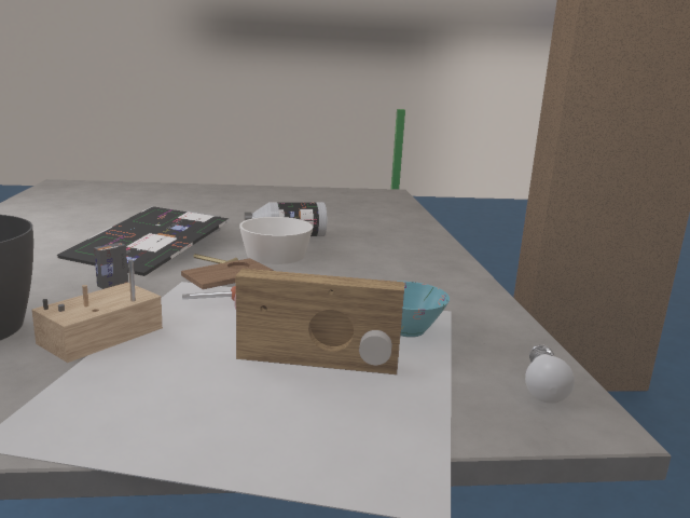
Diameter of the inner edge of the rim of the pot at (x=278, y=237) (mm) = 115 mm
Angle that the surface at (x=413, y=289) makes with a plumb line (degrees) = 25°
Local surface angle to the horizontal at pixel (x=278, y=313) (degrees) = 90°
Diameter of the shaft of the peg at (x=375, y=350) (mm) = 33 mm
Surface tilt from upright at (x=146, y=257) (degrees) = 82°
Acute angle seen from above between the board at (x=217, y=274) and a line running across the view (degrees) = 40°
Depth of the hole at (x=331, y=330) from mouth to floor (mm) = 13 mm
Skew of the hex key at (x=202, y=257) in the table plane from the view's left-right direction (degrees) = 27°
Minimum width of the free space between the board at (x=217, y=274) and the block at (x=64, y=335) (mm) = 117 mm
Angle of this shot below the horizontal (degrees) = 18°
